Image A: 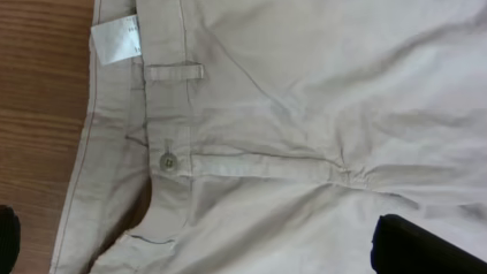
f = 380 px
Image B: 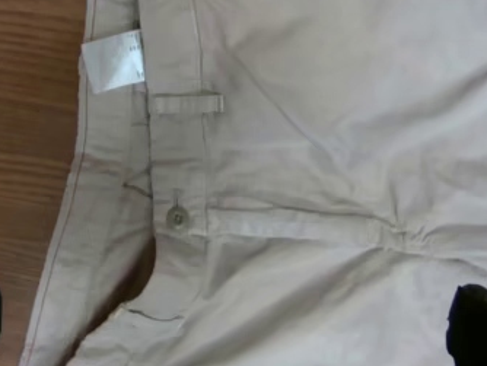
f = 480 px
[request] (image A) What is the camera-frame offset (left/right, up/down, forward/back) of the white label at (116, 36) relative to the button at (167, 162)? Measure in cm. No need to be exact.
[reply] 5 left; 12 up; 2 back
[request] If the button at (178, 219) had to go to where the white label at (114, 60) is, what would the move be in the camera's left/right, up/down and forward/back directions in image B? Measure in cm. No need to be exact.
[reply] 5 left; 12 up; 2 back
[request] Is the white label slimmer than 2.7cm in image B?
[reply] No.
